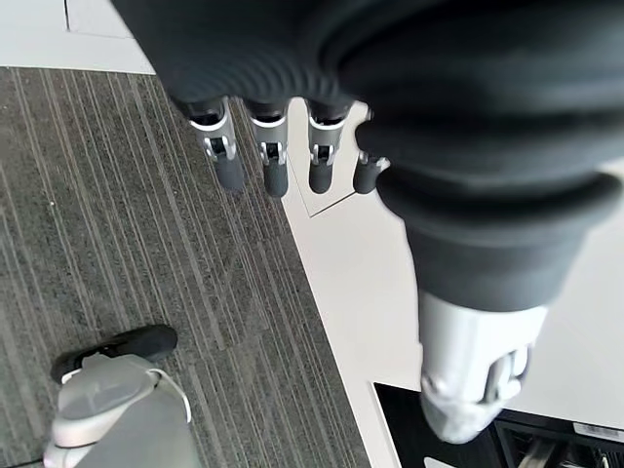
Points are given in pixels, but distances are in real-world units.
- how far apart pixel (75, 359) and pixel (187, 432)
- About 16.7 inches apart.
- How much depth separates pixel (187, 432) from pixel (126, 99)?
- Depth difference is 16.2 inches.
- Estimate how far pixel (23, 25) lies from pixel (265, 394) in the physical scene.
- Around 31.5 inches, point to point.
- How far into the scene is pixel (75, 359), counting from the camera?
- Depth: 19.8 inches.
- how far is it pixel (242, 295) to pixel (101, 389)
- Estimated: 16.2 inches.
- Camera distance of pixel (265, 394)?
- I'd estimate 26.0 inches.
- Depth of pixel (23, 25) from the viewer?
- About 18.9 inches.
